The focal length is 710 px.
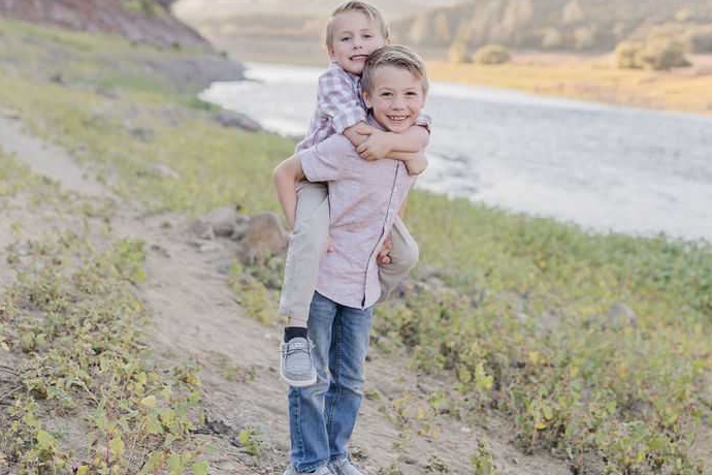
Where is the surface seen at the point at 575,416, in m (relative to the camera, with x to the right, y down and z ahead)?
(1.55, 1.27, 4.94)

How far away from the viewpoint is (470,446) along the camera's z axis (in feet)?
15.5

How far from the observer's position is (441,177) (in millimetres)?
21418

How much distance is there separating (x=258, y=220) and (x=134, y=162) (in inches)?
199

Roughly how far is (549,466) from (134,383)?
2.72 meters

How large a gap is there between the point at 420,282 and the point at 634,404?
281 centimetres

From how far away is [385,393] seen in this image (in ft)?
17.4

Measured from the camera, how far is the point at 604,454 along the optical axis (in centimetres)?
480

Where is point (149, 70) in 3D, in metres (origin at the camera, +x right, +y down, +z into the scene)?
(-10.88, -8.79, 37.80)

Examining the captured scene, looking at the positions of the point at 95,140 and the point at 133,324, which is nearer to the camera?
the point at 133,324

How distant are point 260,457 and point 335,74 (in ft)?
6.85

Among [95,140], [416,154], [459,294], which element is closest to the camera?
[416,154]

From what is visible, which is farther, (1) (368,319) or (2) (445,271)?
(2) (445,271)

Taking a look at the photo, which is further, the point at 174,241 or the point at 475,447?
the point at 174,241

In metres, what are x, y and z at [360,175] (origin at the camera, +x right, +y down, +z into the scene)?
(0.02, -0.29, 3.25)

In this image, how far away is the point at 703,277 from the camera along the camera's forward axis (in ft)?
34.4

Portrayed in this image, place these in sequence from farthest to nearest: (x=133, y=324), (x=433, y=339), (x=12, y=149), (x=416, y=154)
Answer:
(x=12, y=149), (x=433, y=339), (x=133, y=324), (x=416, y=154)

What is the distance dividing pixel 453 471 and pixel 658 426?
1892 millimetres

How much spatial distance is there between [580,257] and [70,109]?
1233cm

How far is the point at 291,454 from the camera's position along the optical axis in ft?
12.1

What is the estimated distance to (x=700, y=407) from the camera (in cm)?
594

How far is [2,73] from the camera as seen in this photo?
71.1ft

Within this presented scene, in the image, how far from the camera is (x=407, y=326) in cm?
654
